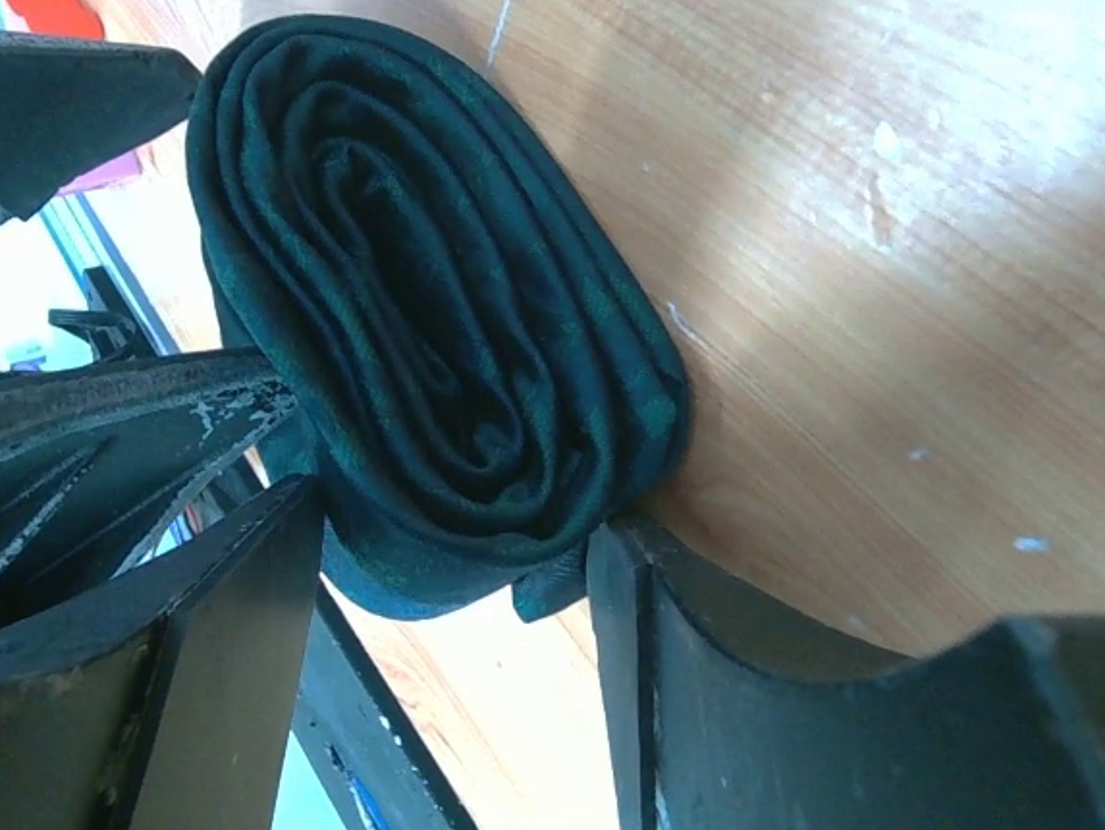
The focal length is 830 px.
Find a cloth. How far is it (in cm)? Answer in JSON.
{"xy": [427, 284], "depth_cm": 13.1}
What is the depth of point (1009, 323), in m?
0.086
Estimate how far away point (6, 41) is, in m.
0.165
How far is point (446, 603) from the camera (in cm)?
13.0
